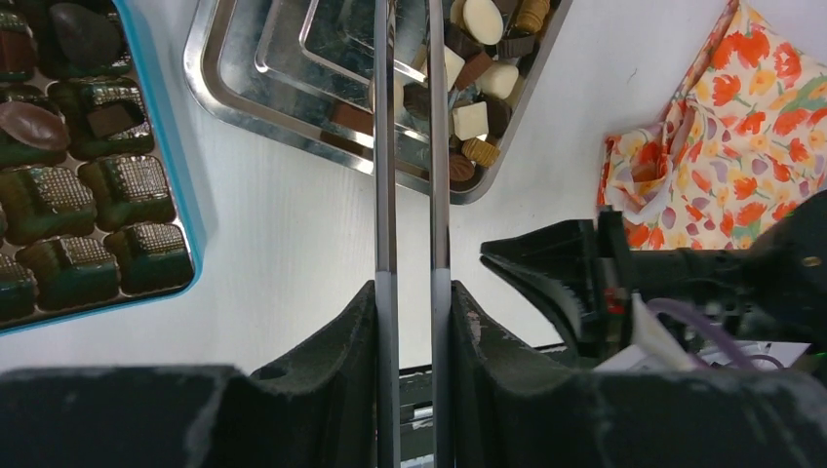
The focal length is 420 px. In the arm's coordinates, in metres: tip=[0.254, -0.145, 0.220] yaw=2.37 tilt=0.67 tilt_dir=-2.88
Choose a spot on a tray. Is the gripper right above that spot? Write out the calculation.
Tray: pixel (294, 67)
Where the gripper would land: (315, 181)
Gap right in the picture: about -0.010 m
Gap up in the picture: about 0.085 m
Picture right, in the arm's axes = (cos(yaw), sin(yaw)) = (cos(2.37), sin(2.37)) = (-0.717, 0.697)
Picture up, in the arm's axes = (-sin(yaw), cos(yaw)) = (-0.697, -0.717)
Move = gap right * picture right + gap up * picture up = -0.010 * (-0.717, 0.697) + 0.085 * (-0.697, -0.717) = (-0.052, -0.068) m
Target = tip + move = (0.254, -0.145) + (-0.052, -0.068) = (0.202, -0.213) m
Distance to move = sqrt((-0.052)^2 + (-0.068)^2) = 0.086 m
Lined up (within 0.02 m)? 0.086 >= 0.02, so no
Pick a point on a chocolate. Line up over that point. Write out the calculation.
Chocolate: pixel (32, 126)
Where the gripper would land: (315, 181)
Gap right in the picture: about -0.158 m
Gap up in the picture: about 0.050 m
Picture right, in the arm's axes = (cos(yaw), sin(yaw)) = (cos(2.37), sin(2.37)) = (-0.717, 0.697)
Picture up, in the arm's axes = (-sin(yaw), cos(yaw)) = (-0.697, -0.717)
Move = gap right * picture right + gap up * picture up = -0.158 * (-0.717, 0.697) + 0.050 * (-0.697, -0.717) = (0.078, -0.146) m
Target = tip + move = (0.254, -0.145) + (0.078, -0.146) = (0.332, -0.291) m
Distance to move = sqrt(0.078^2 + (-0.146)^2) = 0.166 m
Lined up before the move (within 0.02 m)? 0.166 >= 0.02, so no
